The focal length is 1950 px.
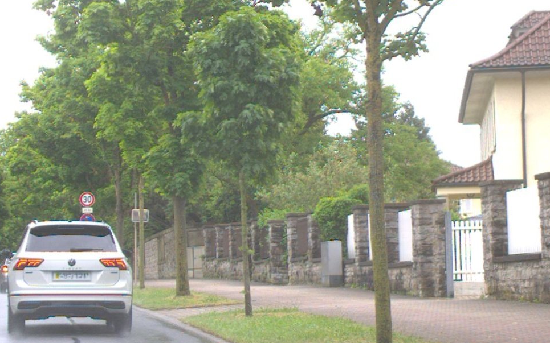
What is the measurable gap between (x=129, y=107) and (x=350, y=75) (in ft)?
83.2

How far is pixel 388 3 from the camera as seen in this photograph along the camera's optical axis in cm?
2008

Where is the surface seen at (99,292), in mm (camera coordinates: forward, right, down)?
(27077, -2441, 1680)

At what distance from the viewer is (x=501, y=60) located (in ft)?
196

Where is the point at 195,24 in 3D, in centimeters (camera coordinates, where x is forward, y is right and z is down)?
(3826, -156, -286)

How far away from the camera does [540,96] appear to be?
5999cm

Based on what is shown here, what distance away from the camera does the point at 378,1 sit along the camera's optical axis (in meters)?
20.1

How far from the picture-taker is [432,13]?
19.8m

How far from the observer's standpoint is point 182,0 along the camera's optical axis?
38.2m

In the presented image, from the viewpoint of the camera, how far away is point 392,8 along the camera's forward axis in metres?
20.1

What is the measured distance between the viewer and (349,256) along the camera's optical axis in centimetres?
4706

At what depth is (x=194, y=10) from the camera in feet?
126

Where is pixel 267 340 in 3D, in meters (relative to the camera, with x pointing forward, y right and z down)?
(24.33, -0.10, 2.10)
